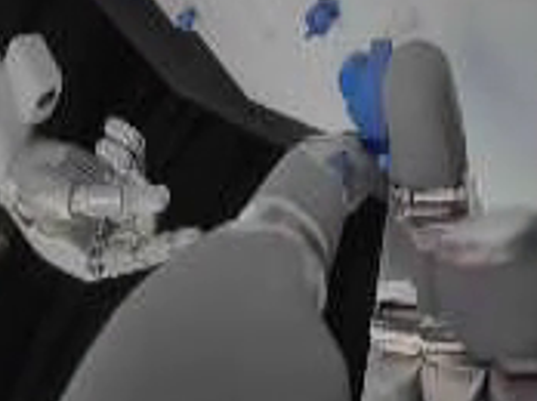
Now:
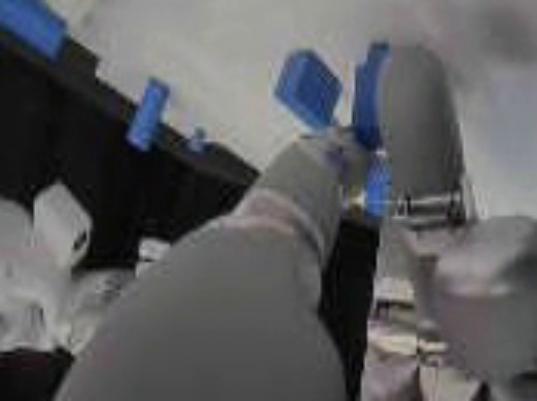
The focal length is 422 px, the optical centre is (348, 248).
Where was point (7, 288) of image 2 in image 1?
out of view
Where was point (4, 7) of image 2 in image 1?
out of view
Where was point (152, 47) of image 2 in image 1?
out of view
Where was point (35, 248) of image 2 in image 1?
out of view
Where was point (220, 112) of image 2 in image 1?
out of view
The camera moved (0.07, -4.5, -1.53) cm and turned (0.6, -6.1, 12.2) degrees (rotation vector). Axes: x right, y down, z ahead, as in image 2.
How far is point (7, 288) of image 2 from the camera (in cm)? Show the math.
Same point in image 1: out of view, so can't triangulate
Depth ≈ 28.5 cm
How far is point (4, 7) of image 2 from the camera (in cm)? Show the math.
Same point in image 1: out of view, so can't triangulate
Depth ≈ 18.5 cm
